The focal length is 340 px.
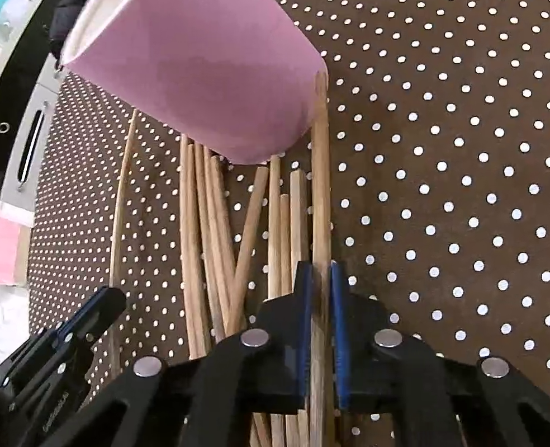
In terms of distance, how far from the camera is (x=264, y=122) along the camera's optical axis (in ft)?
0.502

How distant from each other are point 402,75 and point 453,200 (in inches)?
2.59

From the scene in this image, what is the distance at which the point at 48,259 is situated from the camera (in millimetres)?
330

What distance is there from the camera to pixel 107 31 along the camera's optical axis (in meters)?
0.092

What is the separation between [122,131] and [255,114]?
18.7cm

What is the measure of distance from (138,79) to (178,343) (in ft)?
0.466

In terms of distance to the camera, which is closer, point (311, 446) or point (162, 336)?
point (311, 446)

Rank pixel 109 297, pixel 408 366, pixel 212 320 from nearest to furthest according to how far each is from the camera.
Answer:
1. pixel 408 366
2. pixel 212 320
3. pixel 109 297

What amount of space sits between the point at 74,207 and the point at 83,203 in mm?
23

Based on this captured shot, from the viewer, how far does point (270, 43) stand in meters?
0.129

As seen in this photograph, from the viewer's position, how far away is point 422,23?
0.141 meters

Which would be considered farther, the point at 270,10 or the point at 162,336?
the point at 162,336

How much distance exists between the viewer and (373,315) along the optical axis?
0.093 m

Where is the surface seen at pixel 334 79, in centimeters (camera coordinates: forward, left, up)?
(16.4, -2.9, 7.3)

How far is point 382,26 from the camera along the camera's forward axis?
15.4 cm

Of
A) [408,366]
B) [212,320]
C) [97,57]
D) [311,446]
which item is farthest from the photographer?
[212,320]

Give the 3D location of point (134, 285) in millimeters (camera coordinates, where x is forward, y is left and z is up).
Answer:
(221, 96, -43)

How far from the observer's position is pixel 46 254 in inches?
13.19

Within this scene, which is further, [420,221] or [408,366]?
[420,221]

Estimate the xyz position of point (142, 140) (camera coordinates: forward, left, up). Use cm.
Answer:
(25.2, 10.6, 6.2)

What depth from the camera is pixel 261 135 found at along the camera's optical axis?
0.159 m

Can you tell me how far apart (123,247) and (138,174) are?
0.054 m

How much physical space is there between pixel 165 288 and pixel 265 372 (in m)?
0.141
